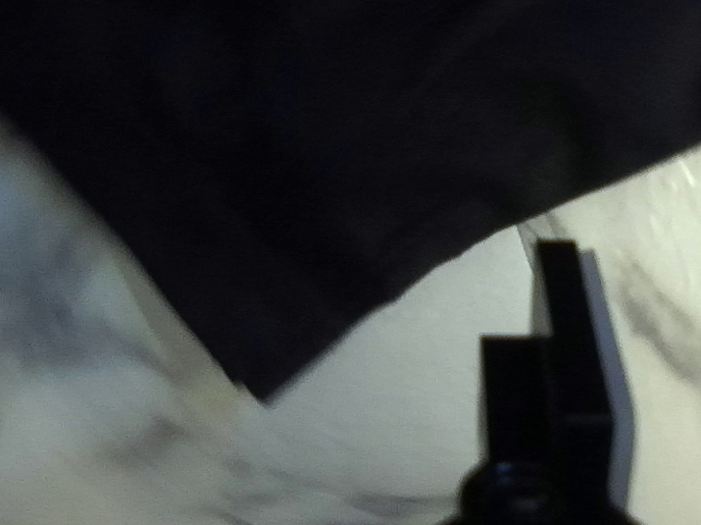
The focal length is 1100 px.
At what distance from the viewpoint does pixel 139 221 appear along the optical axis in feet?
0.741

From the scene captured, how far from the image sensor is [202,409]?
0.253m

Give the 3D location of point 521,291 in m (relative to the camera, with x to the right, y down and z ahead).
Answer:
(0.035, 0.006, 0.221)

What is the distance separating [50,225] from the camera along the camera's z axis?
0.232 m

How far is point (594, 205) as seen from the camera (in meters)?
0.208

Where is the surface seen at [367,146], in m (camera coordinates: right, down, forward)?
(0.004, -0.022, 0.208)

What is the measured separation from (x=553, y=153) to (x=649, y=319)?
0.143 ft

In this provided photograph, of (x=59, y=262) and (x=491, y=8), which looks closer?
(x=491, y=8)

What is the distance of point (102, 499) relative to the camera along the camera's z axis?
0.274 metres

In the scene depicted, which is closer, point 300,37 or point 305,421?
point 300,37

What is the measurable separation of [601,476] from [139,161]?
137mm

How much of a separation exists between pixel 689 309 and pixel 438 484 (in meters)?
0.074

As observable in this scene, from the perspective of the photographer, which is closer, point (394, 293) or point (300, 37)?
point (300, 37)

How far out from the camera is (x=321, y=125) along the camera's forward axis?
207mm

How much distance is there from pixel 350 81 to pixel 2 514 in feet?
0.503

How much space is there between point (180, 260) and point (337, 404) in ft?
0.157

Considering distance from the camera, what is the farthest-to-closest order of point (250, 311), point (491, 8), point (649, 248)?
1. point (250, 311)
2. point (649, 248)
3. point (491, 8)

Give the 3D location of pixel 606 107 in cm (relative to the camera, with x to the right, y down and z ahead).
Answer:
(4.6, -2.8, 19.5)

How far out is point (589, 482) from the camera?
0.340 ft

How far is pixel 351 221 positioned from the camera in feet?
0.711

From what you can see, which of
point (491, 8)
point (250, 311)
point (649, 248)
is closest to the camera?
point (491, 8)

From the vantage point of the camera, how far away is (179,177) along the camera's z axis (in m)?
0.219

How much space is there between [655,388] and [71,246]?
0.412 feet
